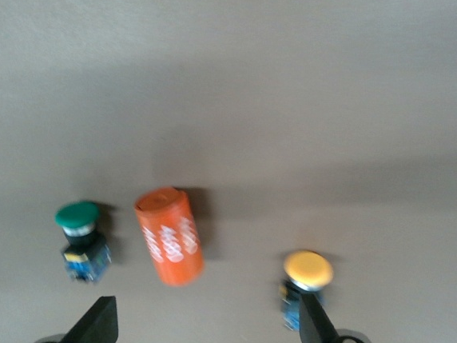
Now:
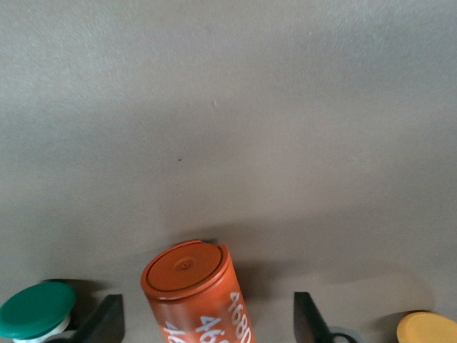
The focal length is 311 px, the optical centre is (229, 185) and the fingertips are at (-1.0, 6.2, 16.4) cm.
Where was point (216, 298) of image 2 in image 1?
[172, 218]
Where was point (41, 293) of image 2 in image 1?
[80, 206]
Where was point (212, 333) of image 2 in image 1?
[170, 238]
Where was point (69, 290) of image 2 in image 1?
[95, 208]
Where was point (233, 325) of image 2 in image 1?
[183, 237]
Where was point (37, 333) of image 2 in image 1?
[77, 226]
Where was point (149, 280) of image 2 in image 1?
[139, 204]
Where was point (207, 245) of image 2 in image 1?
[174, 189]
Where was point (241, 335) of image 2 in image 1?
[189, 245]
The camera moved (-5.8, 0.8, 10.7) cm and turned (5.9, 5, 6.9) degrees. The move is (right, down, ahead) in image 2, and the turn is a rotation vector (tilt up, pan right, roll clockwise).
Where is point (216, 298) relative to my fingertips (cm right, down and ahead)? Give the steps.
Same point in image 1: (172, 218)
Lens distortion: small
Without the rotation = (172, 218) rotated by (-5.9, -5, -6.9) degrees = (149, 260)
Disparity in x = 149 - 216 = -67 px
Pixels from centre = 149 - 229 = -80 px
Depth = (focal length * move right - pixels from centre * move ahead) / disparity = (311 * (-5.8) - (-80) * 10.7) / (-67) = (-1803.8 - (-856)) / (-67) = -947.8 / (-67) = 14.1 cm
Right of the camera = (x - centre x) * depth / focal length = (216 - 229) * 14.1 / 311 = -0.6 cm
Down from the camera = (y - centre y) * depth / focal length = (298 - 185) * 14.1 / 311 = 5.1 cm
Offset = (right, down, depth) - fingertips = (-0.6, 5.1, 14.1) - (-1.0, 6.2, 16.4) = (0.4, -1.1, -2.3) cm
Would closing now pinch that exact spot? maybe
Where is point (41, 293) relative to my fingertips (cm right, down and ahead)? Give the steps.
Same point in image 1: (80, 206)
Lens distortion: small
Without the rotation = (80, 206) rotated by (-5.9, -5, -6.9) degrees = (48, 261)
Disparity in y = 261 - 293 = -32 px
Pixels from centre = 261 - 185 = 76 px
Depth = (focal length * move down - pixels from centre * move ahead) / disparity = (311 * 0.8 - 76 * 10.7) / (-32) = (248.8 - 813.2) / (-32) = -564.4 / (-32) = 17.6 cm
Right of the camera ≈ -10.8 cm
Down from the camera ≈ 6.2 cm
Offset = (right, down, depth) - fingertips = (-10.8, 6.2, 17.6) - (-1.0, 6.2, 16.4) = (-9.8, 0.0, 1.2) cm
Would closing now pinch that exact spot? no
